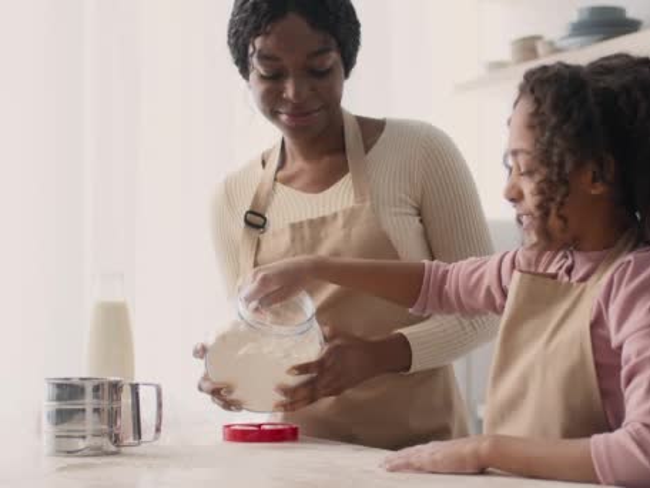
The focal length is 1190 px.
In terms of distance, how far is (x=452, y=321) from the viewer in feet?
6.00

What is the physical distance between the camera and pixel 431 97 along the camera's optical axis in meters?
4.19

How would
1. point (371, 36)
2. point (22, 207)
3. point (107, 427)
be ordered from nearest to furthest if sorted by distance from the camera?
point (107, 427)
point (22, 207)
point (371, 36)

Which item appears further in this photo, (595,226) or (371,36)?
(371,36)

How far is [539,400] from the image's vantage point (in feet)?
4.45

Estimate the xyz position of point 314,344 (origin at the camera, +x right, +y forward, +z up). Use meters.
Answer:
(-0.01, 1.56, -0.13)

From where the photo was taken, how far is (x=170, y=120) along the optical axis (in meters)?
3.45

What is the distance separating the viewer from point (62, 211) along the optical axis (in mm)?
3277

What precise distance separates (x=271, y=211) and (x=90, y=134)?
149 centimetres

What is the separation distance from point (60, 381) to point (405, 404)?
599mm

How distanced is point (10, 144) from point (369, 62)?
1284mm

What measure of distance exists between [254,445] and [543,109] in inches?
23.1

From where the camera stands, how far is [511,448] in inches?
49.1

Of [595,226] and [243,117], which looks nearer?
[595,226]

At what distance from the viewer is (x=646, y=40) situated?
3.16m

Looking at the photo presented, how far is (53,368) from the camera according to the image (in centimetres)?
323

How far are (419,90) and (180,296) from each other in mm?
1234

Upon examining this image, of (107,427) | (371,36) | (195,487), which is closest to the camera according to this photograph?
(195,487)

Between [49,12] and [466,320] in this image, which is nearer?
[466,320]

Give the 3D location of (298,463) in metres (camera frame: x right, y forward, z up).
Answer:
(-0.03, 1.40, -0.26)

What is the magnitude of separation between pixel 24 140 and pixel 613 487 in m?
2.38

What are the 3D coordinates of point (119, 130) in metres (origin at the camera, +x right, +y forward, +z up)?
(-0.58, 3.34, 0.32)

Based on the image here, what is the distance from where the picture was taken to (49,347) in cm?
324
